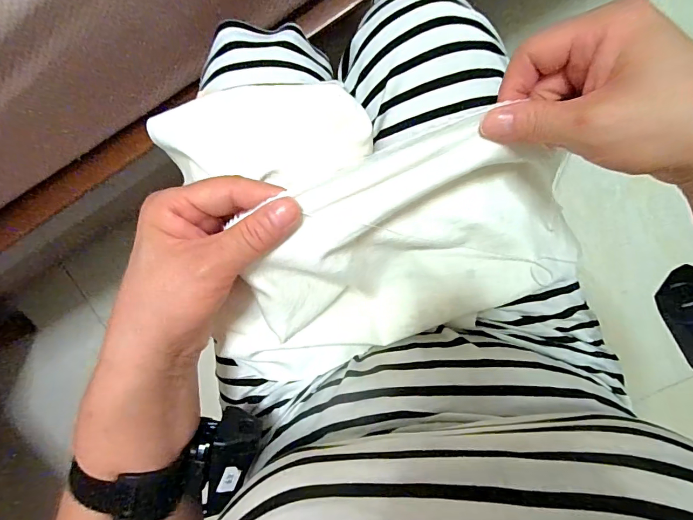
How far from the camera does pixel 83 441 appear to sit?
0.208m

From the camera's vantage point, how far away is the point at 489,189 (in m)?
0.261

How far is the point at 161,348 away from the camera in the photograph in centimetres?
19.7

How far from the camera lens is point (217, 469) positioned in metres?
0.252

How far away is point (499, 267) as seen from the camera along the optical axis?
0.270 metres

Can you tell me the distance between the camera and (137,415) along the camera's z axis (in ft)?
0.685

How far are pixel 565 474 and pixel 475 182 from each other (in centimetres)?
17.7

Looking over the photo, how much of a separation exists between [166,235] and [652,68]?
9.64 inches

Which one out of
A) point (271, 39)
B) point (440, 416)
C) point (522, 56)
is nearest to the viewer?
point (522, 56)

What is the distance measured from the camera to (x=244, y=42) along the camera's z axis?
10.53 inches

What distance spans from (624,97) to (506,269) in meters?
0.127

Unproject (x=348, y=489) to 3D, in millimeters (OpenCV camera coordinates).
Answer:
(1, 102, 169)

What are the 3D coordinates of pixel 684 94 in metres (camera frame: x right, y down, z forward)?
(0.152, -0.074, 0.169)

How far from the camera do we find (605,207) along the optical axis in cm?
66.9

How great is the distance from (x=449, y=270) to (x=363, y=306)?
0.072 metres

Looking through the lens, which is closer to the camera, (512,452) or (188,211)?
(512,452)

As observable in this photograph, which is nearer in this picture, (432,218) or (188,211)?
(188,211)

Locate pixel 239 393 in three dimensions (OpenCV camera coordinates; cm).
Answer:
(-8.6, 10.8, 30.6)

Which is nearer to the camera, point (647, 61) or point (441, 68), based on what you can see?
point (647, 61)

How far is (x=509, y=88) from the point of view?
0.694 feet

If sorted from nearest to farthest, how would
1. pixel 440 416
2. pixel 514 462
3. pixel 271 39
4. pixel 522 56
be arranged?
1. pixel 514 462
2. pixel 522 56
3. pixel 440 416
4. pixel 271 39

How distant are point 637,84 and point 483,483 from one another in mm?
190

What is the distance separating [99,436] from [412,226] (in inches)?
8.70
